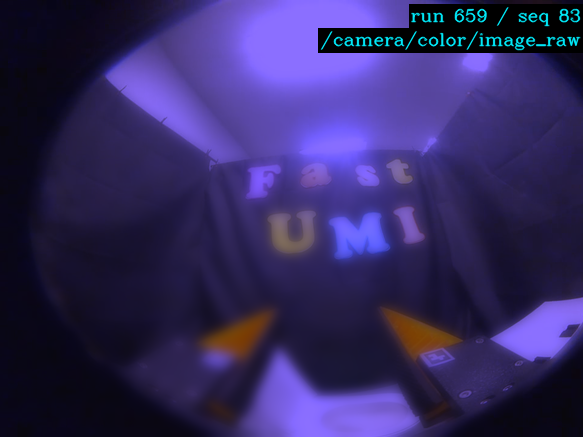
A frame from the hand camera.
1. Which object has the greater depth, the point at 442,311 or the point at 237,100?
The point at 237,100.
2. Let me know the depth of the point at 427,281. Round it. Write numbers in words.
Ninety-one centimetres.
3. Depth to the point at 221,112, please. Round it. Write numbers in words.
Two hundred seventy-five centimetres.
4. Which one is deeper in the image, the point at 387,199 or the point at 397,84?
The point at 397,84.
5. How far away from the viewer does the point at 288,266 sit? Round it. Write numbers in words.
One hundred fourteen centimetres.
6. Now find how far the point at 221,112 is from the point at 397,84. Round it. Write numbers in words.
Two hundred seventy-three centimetres.
